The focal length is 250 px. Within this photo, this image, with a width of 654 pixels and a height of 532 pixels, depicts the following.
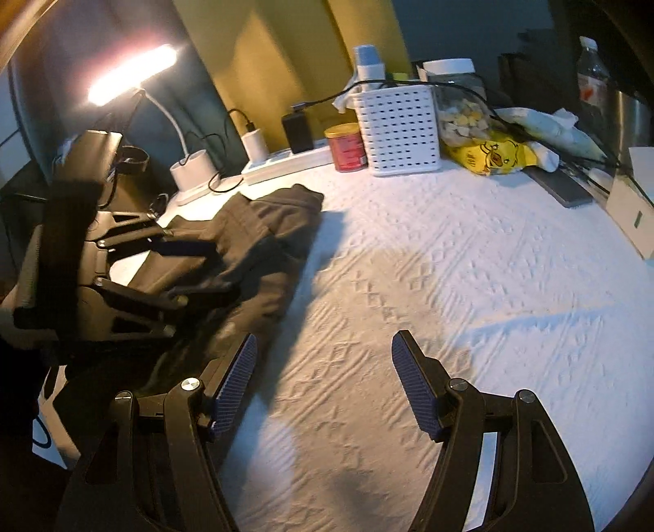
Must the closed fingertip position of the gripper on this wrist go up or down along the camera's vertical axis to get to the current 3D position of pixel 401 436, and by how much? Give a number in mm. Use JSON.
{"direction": "down", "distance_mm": 55}

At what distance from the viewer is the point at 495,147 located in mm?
223

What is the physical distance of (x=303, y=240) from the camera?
234mm

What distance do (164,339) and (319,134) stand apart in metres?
0.405

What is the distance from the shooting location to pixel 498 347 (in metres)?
0.124

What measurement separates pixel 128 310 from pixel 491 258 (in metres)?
0.262

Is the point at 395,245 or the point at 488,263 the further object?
the point at 395,245

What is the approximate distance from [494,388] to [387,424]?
0.066 metres

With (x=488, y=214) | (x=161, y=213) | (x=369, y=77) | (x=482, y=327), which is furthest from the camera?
(x=161, y=213)

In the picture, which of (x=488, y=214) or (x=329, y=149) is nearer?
(x=488, y=214)

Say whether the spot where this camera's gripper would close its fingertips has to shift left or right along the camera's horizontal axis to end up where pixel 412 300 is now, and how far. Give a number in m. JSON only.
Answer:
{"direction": "right", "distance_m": 0.062}

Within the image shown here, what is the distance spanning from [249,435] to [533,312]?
0.206 metres

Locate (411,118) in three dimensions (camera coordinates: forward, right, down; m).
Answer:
(0.246, 0.103, -0.173)

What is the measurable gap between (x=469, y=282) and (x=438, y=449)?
11.7 centimetres

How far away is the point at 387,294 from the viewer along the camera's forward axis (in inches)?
7.14

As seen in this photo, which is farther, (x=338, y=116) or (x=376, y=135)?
(x=338, y=116)

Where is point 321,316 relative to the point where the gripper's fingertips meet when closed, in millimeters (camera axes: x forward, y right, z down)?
(55, -3, 0)

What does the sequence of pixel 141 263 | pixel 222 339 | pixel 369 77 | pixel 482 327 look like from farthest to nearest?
pixel 141 263 > pixel 369 77 > pixel 222 339 > pixel 482 327

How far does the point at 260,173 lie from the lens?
0.399m

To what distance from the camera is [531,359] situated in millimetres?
108

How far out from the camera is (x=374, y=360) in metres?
0.149

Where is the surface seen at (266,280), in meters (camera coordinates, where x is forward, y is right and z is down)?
(0.196, -0.046, 0.011)

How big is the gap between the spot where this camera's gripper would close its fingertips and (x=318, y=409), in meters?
0.049

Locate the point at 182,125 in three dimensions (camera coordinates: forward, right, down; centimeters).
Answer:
(39.4, -28.8, -28.8)

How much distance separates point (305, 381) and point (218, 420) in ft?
0.304

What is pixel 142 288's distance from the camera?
0.263m

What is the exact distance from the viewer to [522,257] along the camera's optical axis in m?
0.159
